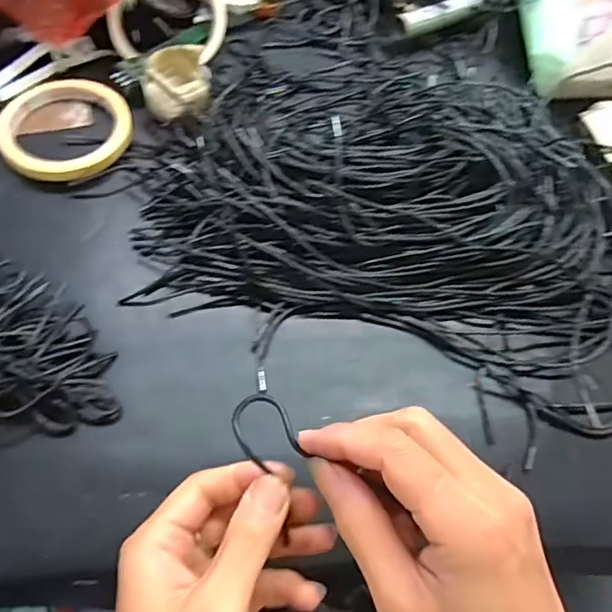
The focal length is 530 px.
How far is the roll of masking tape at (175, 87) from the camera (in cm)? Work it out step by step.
Edges: (173, 45), (173, 119)
Physical size ≈ 5.6 cm
Size in pixels = 119 − 45 = 74 px
Distance from the camera = focal length × physical size / size in pixels = 530 × 5.6 / 74 = 40.1 cm
